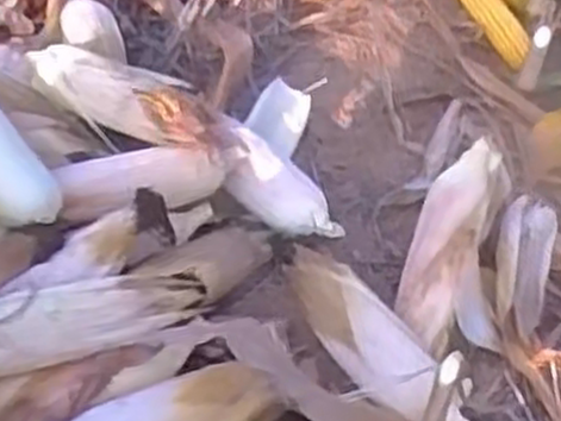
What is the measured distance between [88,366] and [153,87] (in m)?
0.331

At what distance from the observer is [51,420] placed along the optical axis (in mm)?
803

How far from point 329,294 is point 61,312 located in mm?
261

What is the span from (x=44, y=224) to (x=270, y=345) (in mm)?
260

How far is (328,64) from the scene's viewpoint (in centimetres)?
129.0

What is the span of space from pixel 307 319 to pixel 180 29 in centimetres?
50.7

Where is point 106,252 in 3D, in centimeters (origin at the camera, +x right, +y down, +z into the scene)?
(-16.1, 4.0, 88.8)

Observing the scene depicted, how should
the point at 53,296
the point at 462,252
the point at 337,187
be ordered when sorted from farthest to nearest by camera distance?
the point at 337,187, the point at 462,252, the point at 53,296

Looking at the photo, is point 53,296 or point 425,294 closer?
point 53,296

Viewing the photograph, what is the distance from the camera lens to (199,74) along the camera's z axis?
4.102 feet

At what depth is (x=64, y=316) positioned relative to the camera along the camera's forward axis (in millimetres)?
821

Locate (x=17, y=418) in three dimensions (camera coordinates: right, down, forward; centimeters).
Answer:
(-22.2, 17.7, 80.7)

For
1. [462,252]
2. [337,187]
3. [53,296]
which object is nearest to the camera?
[53,296]

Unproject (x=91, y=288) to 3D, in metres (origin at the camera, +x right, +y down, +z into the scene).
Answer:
(-0.166, 0.070, 0.839)

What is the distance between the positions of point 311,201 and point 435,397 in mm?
307

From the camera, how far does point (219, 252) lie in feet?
3.214

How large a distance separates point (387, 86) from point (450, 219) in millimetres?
381

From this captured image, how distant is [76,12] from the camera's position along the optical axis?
1252 mm

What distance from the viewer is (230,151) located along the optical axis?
103.1cm

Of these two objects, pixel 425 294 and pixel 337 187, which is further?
pixel 337 187

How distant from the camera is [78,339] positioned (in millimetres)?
812

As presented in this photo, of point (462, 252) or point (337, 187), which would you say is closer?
point (462, 252)

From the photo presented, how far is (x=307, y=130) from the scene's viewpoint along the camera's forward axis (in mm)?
1177
